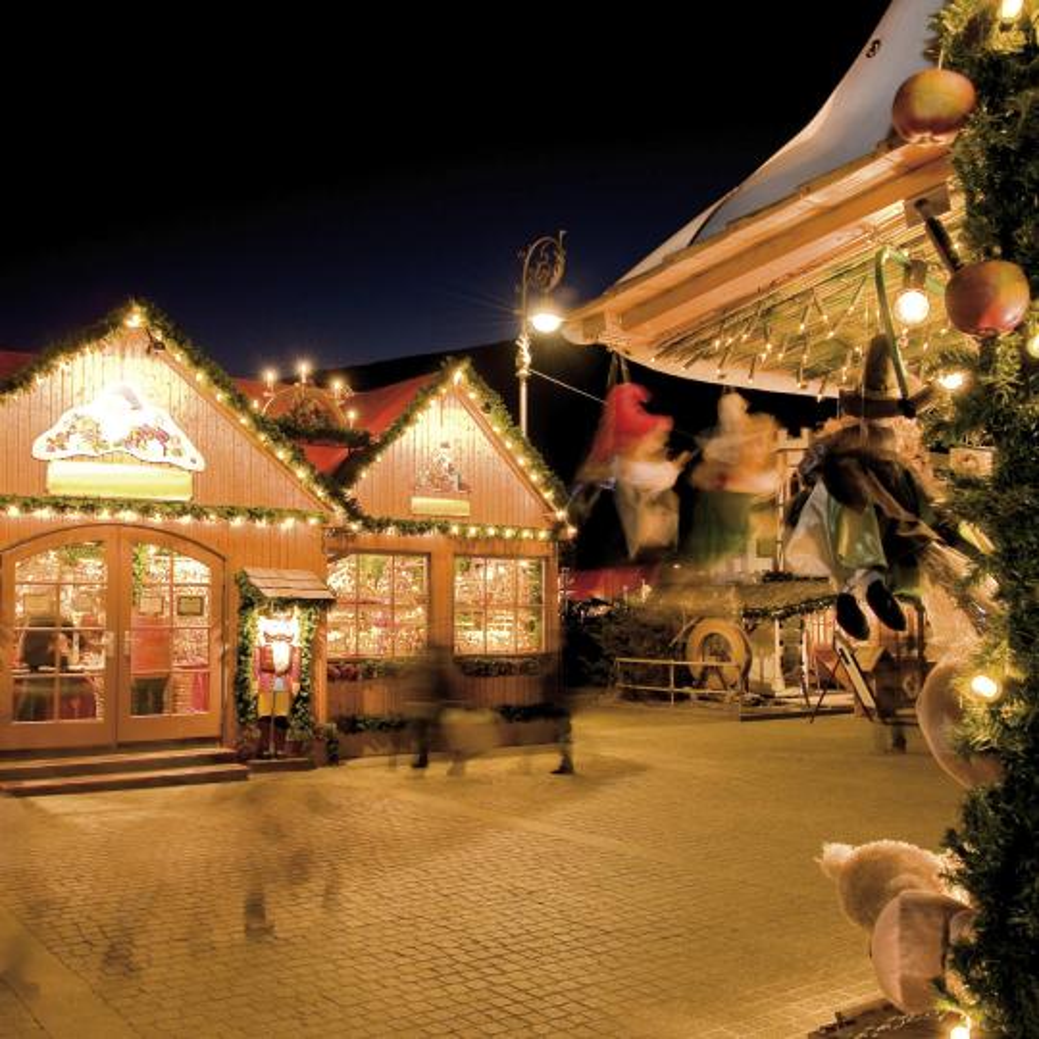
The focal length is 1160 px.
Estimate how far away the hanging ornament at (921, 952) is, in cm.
317.2
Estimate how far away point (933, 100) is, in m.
2.910
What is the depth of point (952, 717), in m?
3.498
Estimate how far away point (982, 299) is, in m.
2.783
